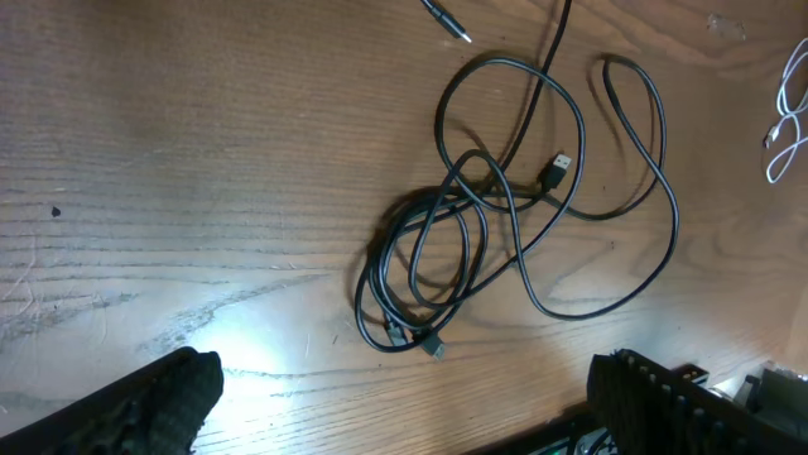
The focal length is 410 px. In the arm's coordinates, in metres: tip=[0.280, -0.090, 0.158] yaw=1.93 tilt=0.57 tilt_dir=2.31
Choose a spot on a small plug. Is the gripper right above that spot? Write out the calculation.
Small plug: pixel (553, 171)
Where the gripper would land: (254, 221)
Offset right in the picture ~ 0.234 m
Offset up in the picture ~ 0.019 m
Picture right, in the arm's axes = (cos(yaw), sin(yaw)) = (cos(1.93), sin(1.93)) = (-0.352, 0.936)
Picture up, in the arm's axes = (-sin(yaw), cos(yaw)) = (-0.936, -0.352)
Move = offset right * picture right + offset up * picture up = 0.234 * (-0.352, 0.936) + 0.019 * (-0.936, -0.352) = (-0.100, 0.212) m
New position = tip + move = (0.280, -0.090) + (-0.100, 0.212) = (0.180, 0.122) m
Length of the move = sqrt((-0.100)**2 + 0.212**2) = 0.234 m
Lined up (within 0.02 m)? 0.234 >= 0.02, so no
